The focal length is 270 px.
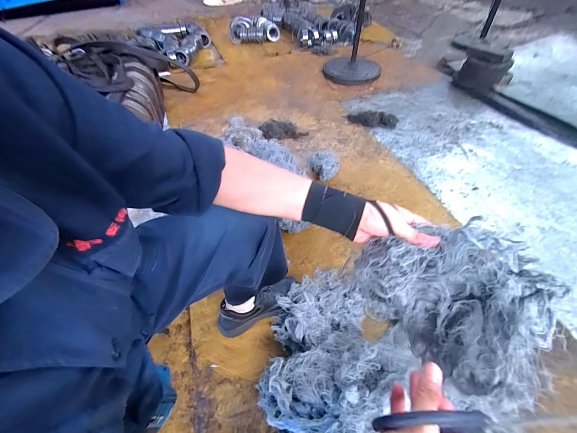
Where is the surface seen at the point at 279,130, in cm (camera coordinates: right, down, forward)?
(-4.8, -47.0, 146.7)

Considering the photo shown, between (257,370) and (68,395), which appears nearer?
(68,395)

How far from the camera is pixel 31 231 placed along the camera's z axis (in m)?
0.165

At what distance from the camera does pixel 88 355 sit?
0.787 feet

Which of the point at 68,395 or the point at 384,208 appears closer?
the point at 68,395

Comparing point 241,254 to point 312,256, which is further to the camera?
point 312,256

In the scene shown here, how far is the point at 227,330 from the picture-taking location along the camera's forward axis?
2.485ft

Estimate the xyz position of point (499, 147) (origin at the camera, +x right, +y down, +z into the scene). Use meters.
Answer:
(1.037, -0.339, 1.319)

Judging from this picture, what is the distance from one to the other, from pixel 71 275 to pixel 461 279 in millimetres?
415

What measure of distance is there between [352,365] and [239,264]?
0.378 meters

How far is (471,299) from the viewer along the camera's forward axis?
0.324 meters

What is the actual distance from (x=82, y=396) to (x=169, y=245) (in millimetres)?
237

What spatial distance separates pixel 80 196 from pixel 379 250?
0.349 meters

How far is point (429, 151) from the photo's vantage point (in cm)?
129.9

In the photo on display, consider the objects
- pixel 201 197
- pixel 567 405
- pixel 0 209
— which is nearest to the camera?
pixel 0 209

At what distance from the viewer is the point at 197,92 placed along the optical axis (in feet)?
6.596

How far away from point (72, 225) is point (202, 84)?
2.185 metres

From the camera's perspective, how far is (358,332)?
2.529ft

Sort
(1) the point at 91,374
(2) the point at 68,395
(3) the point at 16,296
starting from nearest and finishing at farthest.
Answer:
1. (3) the point at 16,296
2. (2) the point at 68,395
3. (1) the point at 91,374

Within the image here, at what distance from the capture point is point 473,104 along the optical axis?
1.535 m

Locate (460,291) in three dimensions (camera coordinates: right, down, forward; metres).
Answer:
(0.215, 0.094, 0.335)

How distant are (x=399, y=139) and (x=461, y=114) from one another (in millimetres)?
447

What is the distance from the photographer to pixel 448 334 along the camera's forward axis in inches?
12.70
